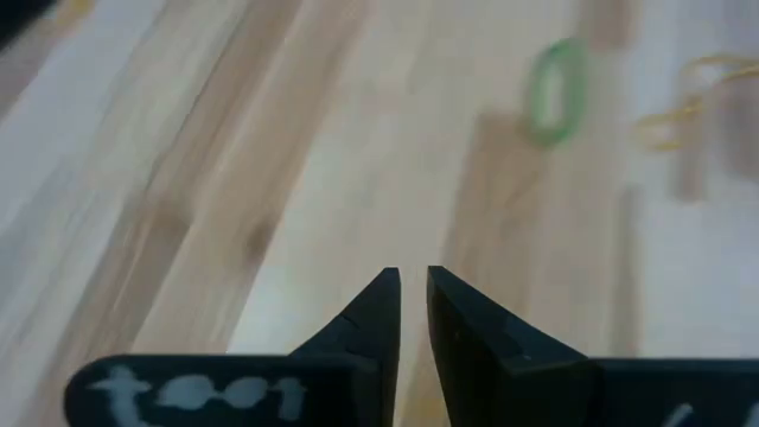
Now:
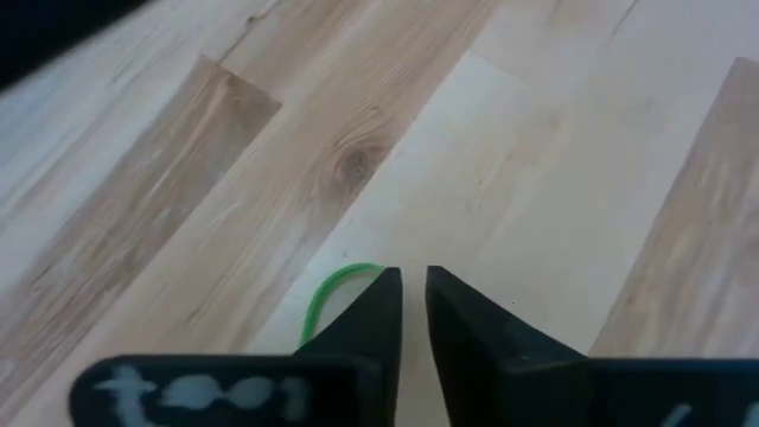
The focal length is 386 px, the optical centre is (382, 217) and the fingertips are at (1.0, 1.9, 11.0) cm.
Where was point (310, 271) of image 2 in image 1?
[243, 320]
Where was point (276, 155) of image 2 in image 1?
[202, 248]
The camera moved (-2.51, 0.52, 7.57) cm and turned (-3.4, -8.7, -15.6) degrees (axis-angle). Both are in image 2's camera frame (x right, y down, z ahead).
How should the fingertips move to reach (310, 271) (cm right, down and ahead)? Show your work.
Same point in image 1: (243, 320)
Lens distortion: small
Corrected for the turn = (243, 320) rotated by (3.4, 8.7, 15.6) degrees = (289, 261)
Parallax in x = 289 − 310 = -21 px
Pixels from centre = 289 − 382 = -93 px
Depth = (focal length × move right − pixels from centre × move ahead) ÷ parallax = (386 × (-2.51) − (-93) × 7.57) ÷ (-21) = (-968.86 − (-704.01)) ÷ (-21) = -264.85 ÷ (-21) = 12.6 cm
Right of the camera = (x − centre x) × depth ÷ focal length = (310 − 382) × 12.6 ÷ 386 = -2.4 cm
Down from the camera = (y − centre y) × depth ÷ focal length = (271 − 217) × 12.6 ÷ 386 = 1.8 cm
Offset = (right, down, depth) − fingertips = (-2.4, 1.8, 12.6) − (1.0, 1.9, 11.0) = (-3.4, -0.1, 1.6) cm
Would the fingertips close on that exact spot? no
